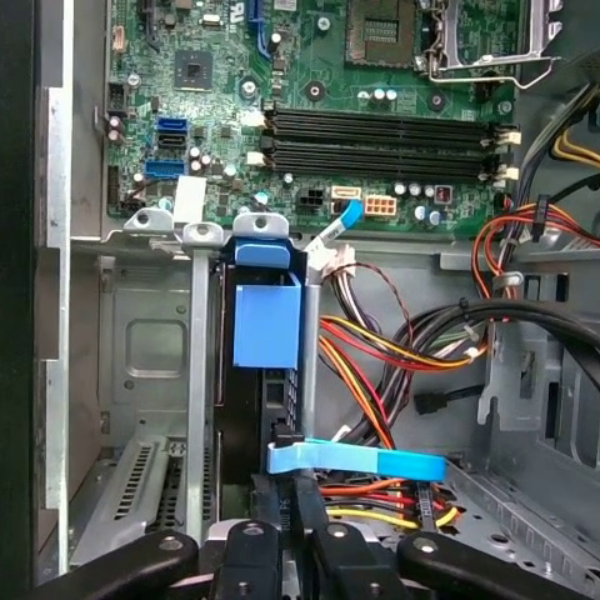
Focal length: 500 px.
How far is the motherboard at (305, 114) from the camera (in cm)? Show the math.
Real span ~ 24.1 cm
Endpoints: (108, 109), (511, 120)
Span in pixels = sqrt((511 - 108)**2 + (120 - 109)**2) = 403 px
Depth = focal length * real span / span in pixels = 500 * 24.1 / 403 = 29.9 cm
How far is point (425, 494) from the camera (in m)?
0.162
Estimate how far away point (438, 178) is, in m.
0.295
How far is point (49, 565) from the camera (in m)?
0.145
